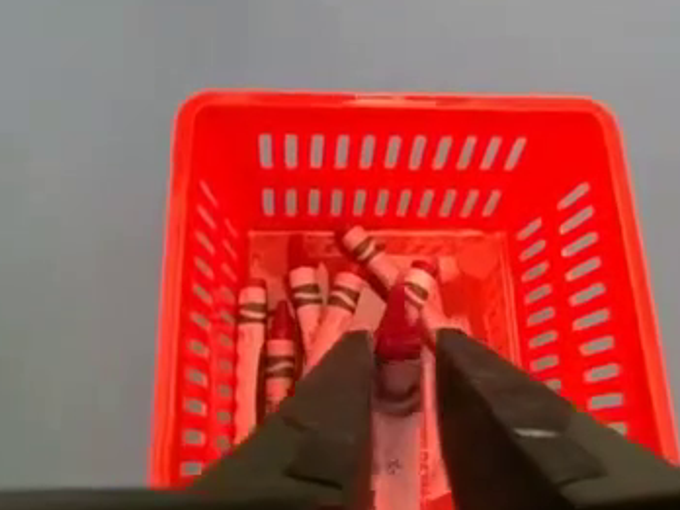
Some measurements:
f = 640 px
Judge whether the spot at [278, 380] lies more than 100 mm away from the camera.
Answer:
Yes.
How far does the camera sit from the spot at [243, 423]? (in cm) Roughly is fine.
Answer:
Roughly 17 cm.
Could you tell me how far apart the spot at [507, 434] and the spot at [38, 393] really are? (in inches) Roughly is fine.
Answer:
Roughly 6 in.
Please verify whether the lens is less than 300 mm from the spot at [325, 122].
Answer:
Yes.
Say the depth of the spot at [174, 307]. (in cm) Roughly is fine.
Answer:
Roughly 14 cm.
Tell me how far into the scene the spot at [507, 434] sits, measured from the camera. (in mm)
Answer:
Roughly 68 mm.
